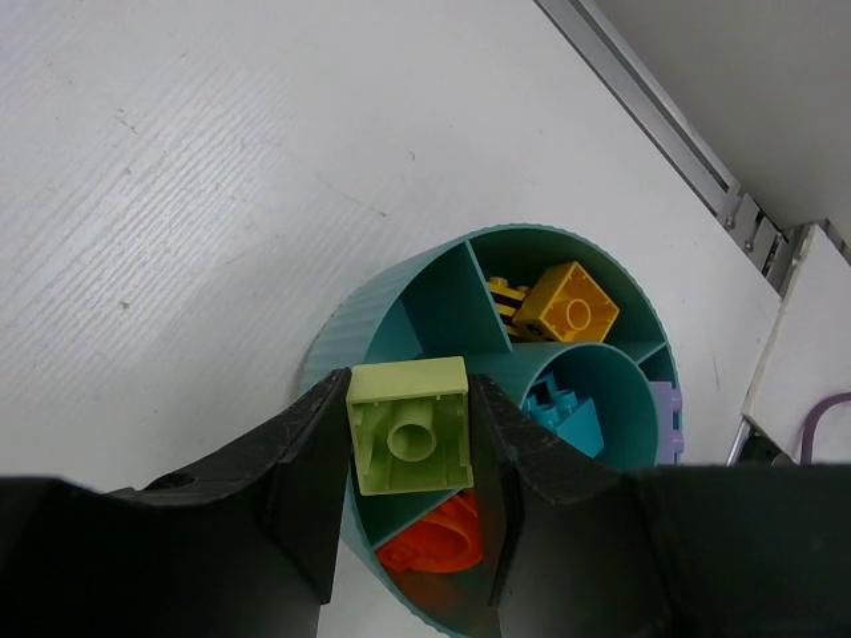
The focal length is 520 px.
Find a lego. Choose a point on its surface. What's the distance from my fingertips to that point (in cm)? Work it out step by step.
Where the fingertips would meet: at (408, 383), depth ≈ 14.9 cm
Lego: at (406, 406), depth ≈ 14.1 cm
Ahead = object depth − fingertip depth = 14.1 − 14.9 = -0.8 cm
Right of the fingertips ≈ 0.0 cm
Down from the fingertips ≈ 0.5 cm
Distance = √(ahead² + right² + down²) = √((-0.8)² + 0.0² + 0.5²) = 0.9 cm
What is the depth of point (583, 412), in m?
0.182
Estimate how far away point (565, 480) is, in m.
0.072
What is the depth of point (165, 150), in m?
0.222
